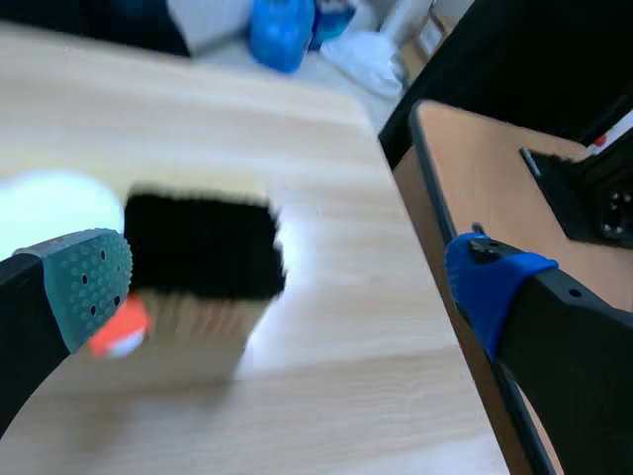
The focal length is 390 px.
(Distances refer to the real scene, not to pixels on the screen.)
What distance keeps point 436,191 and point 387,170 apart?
0.082 metres

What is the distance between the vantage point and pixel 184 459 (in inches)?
10.53

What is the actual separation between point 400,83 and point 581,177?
60.50 inches

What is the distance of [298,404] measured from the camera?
31.5 centimetres

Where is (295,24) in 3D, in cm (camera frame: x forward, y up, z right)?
(170.0, 93.4, -12.2)

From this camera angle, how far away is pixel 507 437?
1.322 ft

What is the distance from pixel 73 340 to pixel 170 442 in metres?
0.224

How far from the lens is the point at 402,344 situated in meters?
0.381

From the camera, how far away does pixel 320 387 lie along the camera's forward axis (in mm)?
330

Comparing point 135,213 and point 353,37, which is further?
point 353,37

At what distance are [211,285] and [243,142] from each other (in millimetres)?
261

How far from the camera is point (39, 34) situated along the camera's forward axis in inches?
17.16

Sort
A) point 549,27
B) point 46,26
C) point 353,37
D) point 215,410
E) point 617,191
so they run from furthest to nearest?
point 353,37
point 549,27
point 617,191
point 46,26
point 215,410

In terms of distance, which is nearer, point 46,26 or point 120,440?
point 120,440

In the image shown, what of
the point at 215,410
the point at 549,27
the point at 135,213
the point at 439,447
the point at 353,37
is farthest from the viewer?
the point at 353,37

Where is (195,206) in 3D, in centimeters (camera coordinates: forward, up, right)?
(24.7, 1.9, -8.2)

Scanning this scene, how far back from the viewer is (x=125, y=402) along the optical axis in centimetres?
27.2

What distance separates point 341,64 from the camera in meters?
2.014

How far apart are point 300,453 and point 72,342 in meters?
0.256

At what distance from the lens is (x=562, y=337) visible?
0.072 meters

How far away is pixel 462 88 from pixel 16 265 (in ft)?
3.050

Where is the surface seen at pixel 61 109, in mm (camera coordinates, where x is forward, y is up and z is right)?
(380, 125, -260)

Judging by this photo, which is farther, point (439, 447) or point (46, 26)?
point (46, 26)
